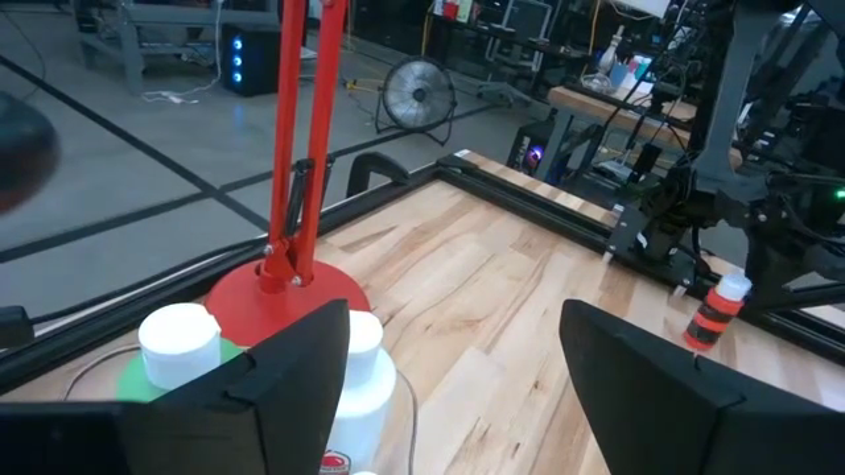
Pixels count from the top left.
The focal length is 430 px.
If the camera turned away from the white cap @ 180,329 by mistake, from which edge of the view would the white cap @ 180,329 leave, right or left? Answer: Left.
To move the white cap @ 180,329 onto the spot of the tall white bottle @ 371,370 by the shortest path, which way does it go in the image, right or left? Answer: Right.
